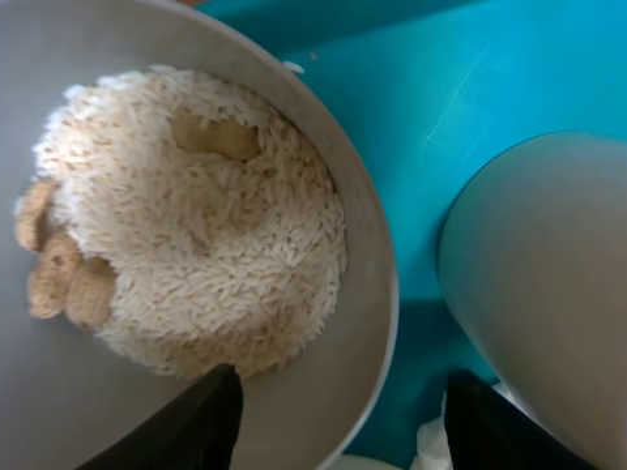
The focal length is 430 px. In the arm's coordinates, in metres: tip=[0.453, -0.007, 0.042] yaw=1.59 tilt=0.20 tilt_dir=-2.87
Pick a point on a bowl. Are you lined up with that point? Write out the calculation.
Bowl: pixel (37, 397)
Going straight down, the gripper lands at: (344, 345)
Gap right in the picture ~ -0.084 m
Gap up in the picture ~ -0.016 m
Picture right, in the arm's axes = (cos(yaw), sin(yaw)) = (cos(1.59), sin(1.59)) = (-0.019, 1.000)
Picture up, in the arm's axes = (-sin(yaw), cos(yaw)) = (-1.000, -0.019)
Move = gap right * picture right + gap up * picture up = -0.084 * (-0.019, 1.000) + (-0.016) * (-1.000, -0.019) = (0.018, -0.084) m
Goal = tip + move = (0.453, -0.007) + (0.018, -0.084) = (0.471, -0.091) m
Length of the move = sqrt(0.018**2 + (-0.084)**2) = 0.086 m
Lined up (within 0.02 m)? 0.086 >= 0.02, so no
